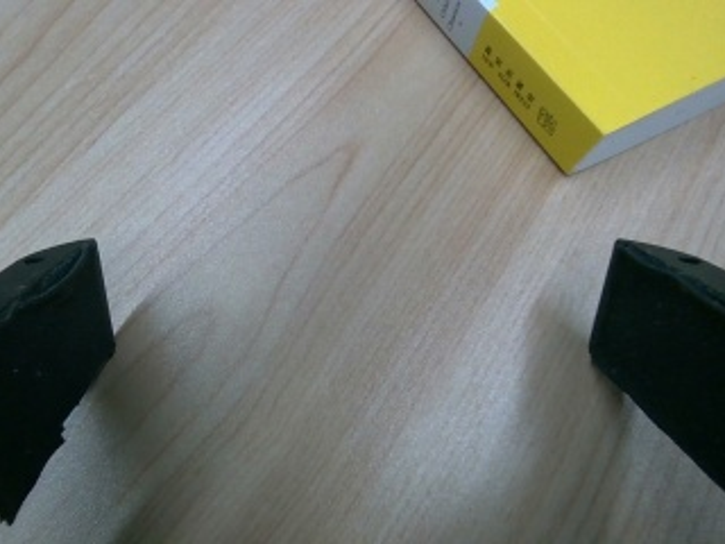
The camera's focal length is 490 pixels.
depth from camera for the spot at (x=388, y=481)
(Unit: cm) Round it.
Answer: About 9 cm.
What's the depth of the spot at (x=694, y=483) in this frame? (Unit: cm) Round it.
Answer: Around 9 cm.
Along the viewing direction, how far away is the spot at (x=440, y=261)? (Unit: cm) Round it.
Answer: Looks like 11 cm.
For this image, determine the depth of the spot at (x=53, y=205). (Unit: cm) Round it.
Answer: 10 cm.
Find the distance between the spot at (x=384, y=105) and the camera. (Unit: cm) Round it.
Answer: I'd estimate 12 cm.
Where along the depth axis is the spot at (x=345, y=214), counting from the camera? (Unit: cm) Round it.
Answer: Around 11 cm.
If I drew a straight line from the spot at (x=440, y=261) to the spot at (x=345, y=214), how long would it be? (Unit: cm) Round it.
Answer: It's about 2 cm.
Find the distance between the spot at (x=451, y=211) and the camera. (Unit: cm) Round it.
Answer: 11 cm.
